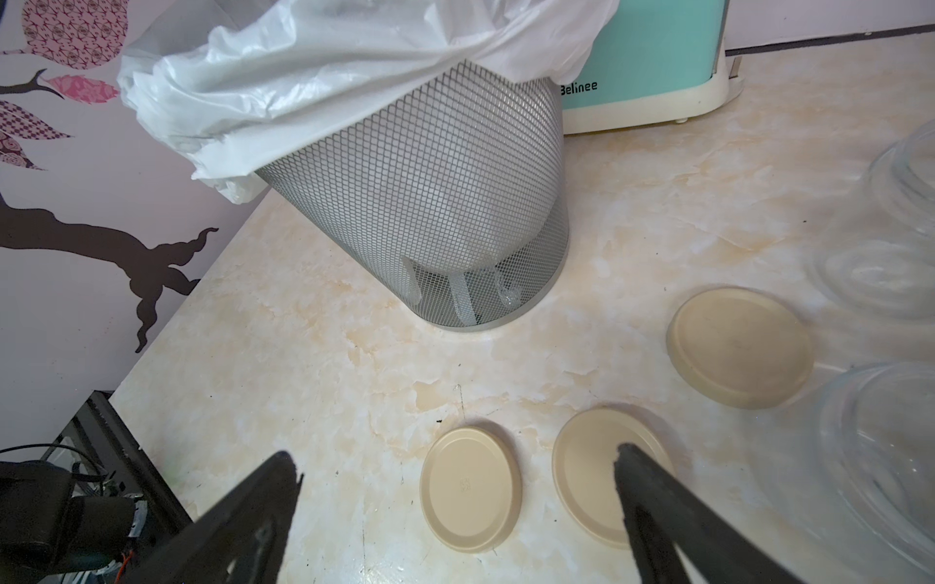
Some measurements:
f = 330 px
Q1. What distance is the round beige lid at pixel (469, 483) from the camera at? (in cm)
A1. Approx. 27.7 cm.

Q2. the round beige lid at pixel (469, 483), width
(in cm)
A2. Approx. 8.9 cm.

